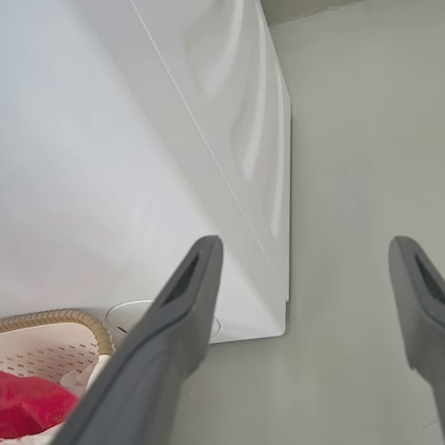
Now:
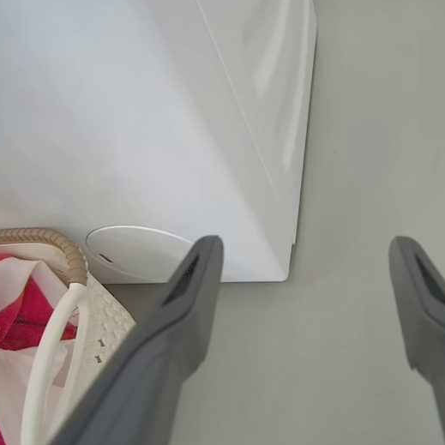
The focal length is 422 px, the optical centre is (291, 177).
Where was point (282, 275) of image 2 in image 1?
[279, 330]
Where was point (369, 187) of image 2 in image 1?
[349, 243]
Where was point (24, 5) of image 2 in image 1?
[71, 145]
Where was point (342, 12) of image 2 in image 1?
[312, 88]
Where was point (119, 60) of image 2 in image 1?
[140, 175]
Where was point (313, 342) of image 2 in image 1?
[312, 388]
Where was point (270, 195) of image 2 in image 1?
[262, 260]
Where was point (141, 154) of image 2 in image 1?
[156, 240]
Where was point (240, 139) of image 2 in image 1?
[233, 219]
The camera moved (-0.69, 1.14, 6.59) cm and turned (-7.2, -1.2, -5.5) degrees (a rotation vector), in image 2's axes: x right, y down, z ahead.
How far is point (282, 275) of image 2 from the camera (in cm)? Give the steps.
Match in image 1: (279, 330)
Lens distortion: small
Corrected for the turn = (279, 330) rotated by (7.2, 1.2, 5.5) degrees = (277, 271)
Shift in x = 277 - 282 = -5 px, too small to triangulate
Estimated depth ≈ 37.0 cm
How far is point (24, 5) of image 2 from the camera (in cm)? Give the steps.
Match in image 1: (71, 145)
Lens distortion: too large to triangulate
Estimated depth ≈ 17.1 cm
